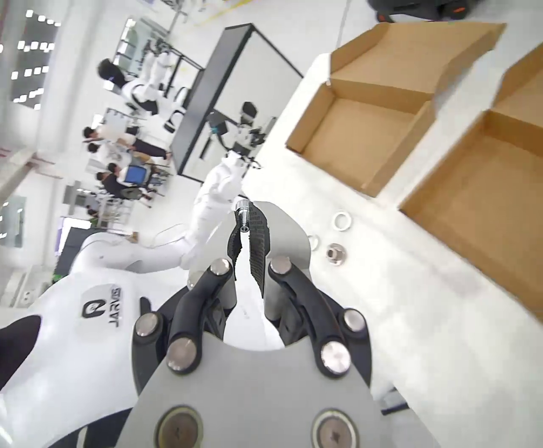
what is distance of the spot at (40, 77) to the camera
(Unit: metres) about 3.811 metres
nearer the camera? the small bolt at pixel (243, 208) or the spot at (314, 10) the small bolt at pixel (243, 208)
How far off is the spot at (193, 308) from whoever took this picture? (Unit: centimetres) about 7.0 centimetres
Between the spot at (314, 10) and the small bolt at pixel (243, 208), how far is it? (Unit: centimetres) about 270.6 centimetres
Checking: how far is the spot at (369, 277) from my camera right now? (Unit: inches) about 17.4 inches
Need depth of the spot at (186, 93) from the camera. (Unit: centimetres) about 261.0 centimetres
